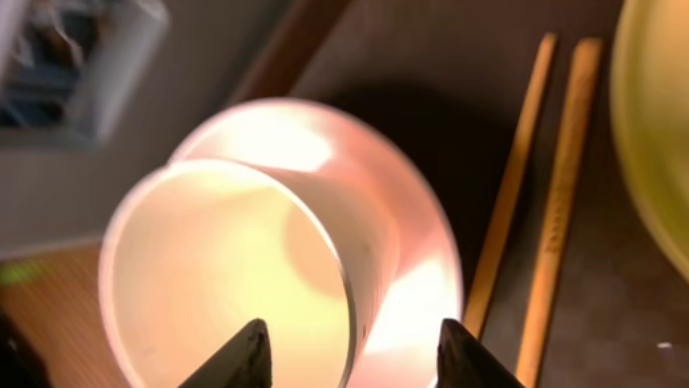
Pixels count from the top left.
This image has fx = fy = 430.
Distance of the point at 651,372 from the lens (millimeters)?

154mm

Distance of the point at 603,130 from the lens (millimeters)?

149mm

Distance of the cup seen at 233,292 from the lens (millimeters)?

148mm

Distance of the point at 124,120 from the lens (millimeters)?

162mm

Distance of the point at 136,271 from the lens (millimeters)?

124mm

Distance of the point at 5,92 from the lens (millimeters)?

125mm

